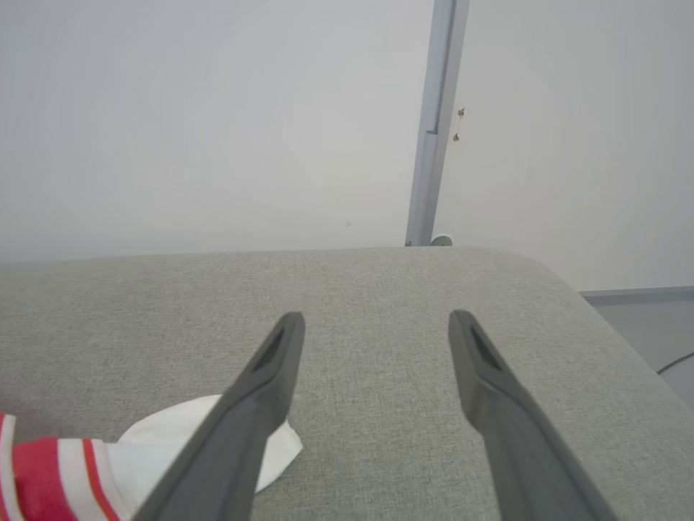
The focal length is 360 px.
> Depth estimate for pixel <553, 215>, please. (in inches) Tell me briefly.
Along the camera's viewing axis, pixel <553, 215> is 26.3 inches out.
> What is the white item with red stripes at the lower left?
A piece of striped fabric
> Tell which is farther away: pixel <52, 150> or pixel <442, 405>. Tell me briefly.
Out of pixel <52, 150> and pixel <442, 405>, the one further from the camera is pixel <52, 150>.
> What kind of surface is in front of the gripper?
It is a flat grey surface covered in a fabric-like texture.
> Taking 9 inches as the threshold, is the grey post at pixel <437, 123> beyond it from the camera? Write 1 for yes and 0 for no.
1
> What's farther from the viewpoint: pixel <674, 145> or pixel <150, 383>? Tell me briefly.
Ranking pixel <674, 145> and pixel <150, 383> by depth, the farther comes out as pixel <674, 145>.
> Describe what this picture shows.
Two grey gripper fingers reach over a grey textured surface with a white and red striped cloth at the lower left, and a pale wall with a grey vertical strip stands behind.
